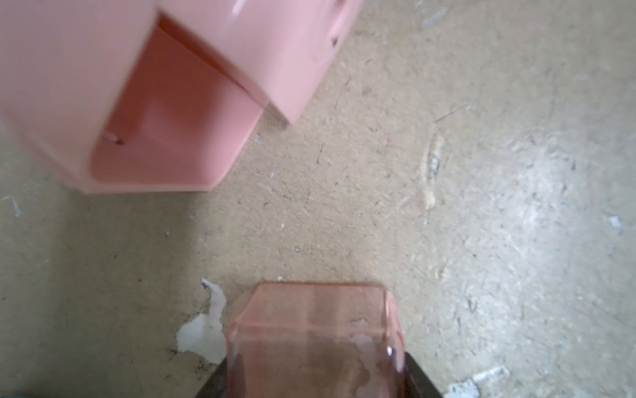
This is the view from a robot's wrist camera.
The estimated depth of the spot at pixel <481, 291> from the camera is 9.3 cm.
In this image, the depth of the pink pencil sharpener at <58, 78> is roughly 4.5 cm.
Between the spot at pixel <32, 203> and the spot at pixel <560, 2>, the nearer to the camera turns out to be the spot at pixel <560, 2>.
